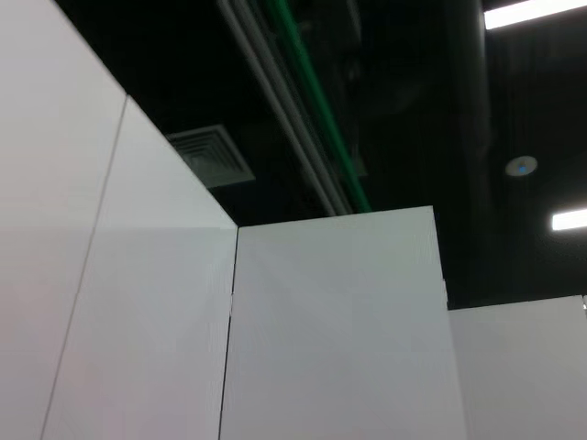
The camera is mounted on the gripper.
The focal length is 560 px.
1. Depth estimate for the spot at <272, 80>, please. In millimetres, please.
approximately 2784 millimetres
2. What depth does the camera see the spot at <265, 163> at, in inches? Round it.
approximately 146 inches
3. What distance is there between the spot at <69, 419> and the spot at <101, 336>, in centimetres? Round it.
approximately 11 centimetres
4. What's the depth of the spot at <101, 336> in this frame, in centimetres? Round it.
approximately 68 centimetres
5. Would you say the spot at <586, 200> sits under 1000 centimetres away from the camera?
yes
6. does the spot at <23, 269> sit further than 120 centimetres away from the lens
no
